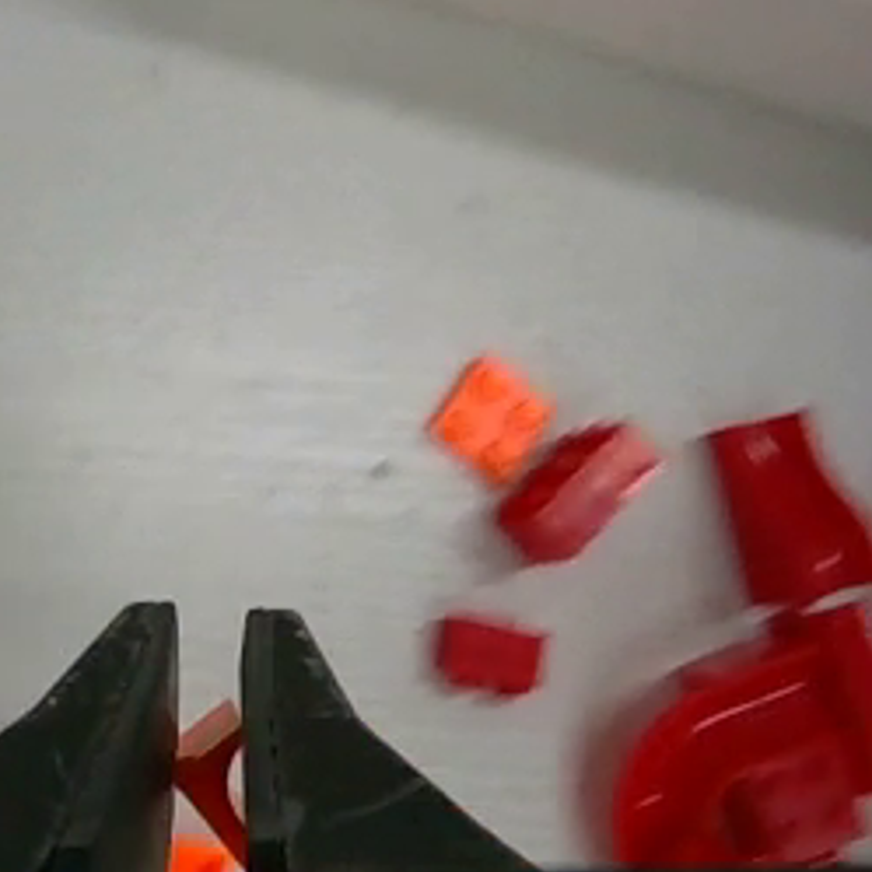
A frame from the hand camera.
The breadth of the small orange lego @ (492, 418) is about 0.6 in.
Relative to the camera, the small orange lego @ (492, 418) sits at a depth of 9.0 in.
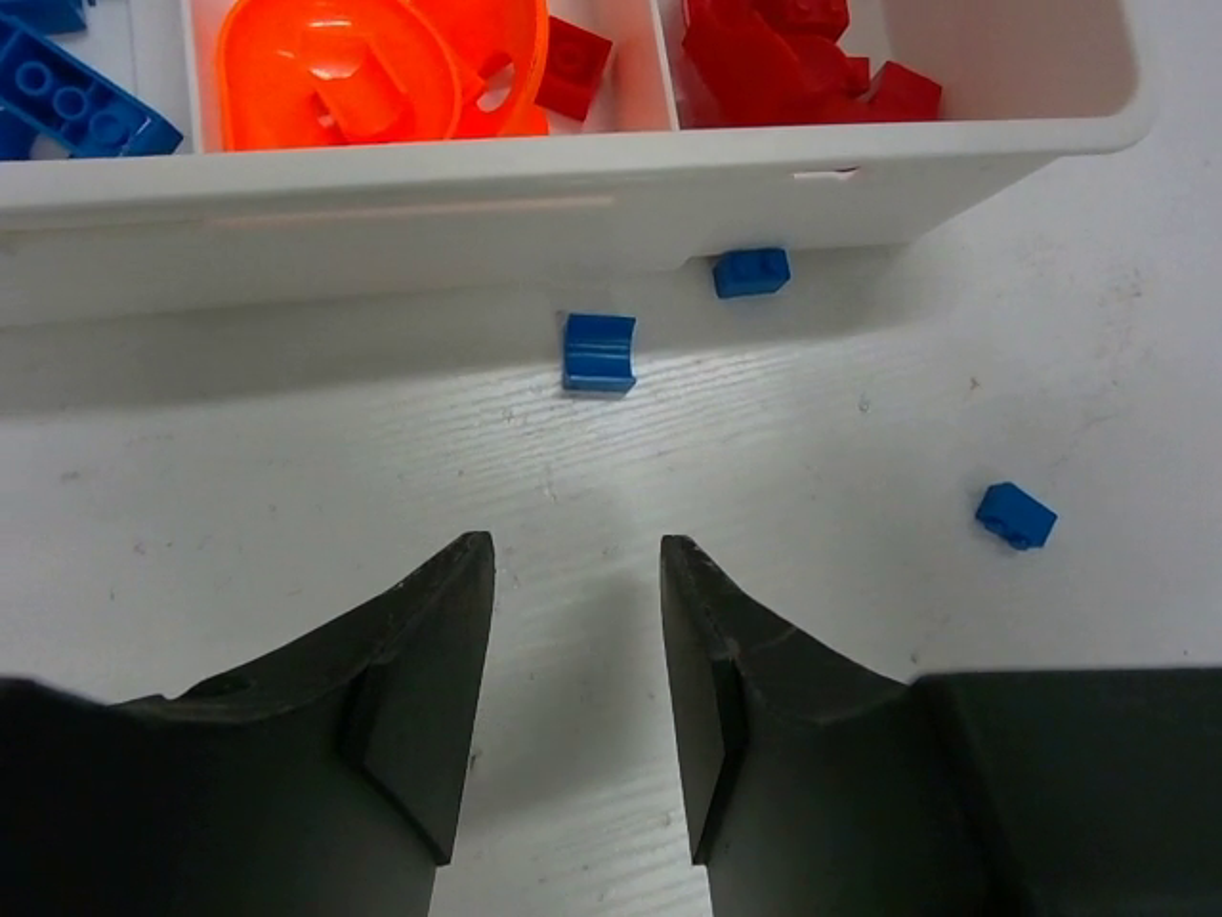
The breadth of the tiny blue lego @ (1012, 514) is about 0.5 in.
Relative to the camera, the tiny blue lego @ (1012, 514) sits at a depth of 7.4 in.
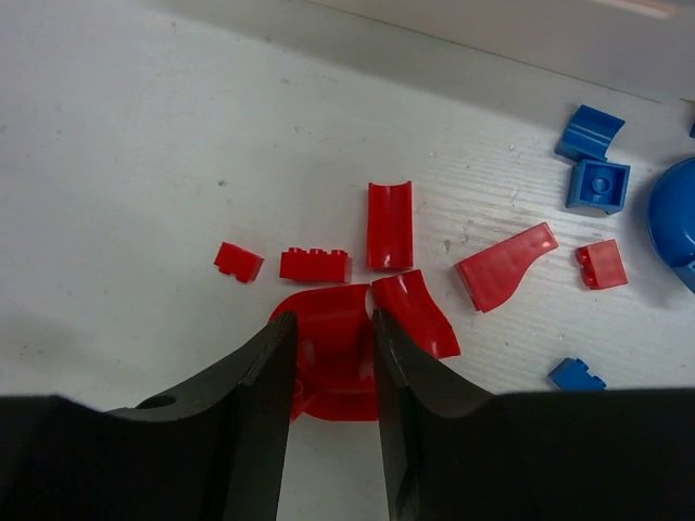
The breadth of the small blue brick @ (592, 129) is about 0.6 in.
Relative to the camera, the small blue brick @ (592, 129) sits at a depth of 5.9 in.
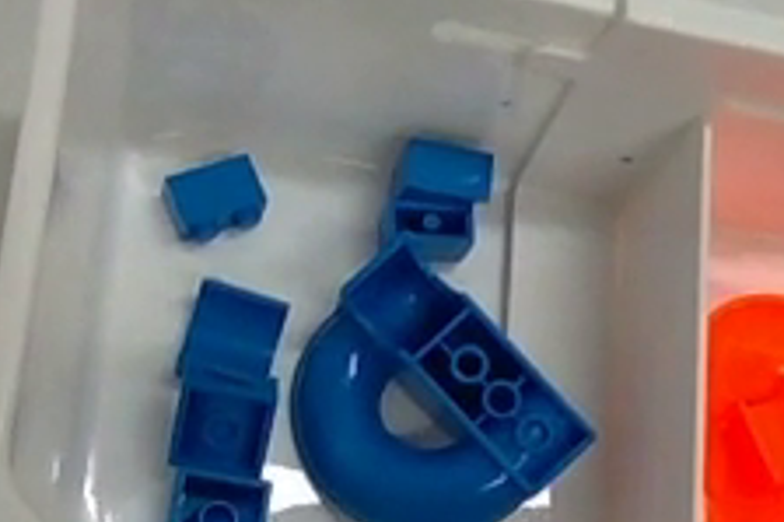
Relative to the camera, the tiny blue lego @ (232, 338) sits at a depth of 9.3 in.
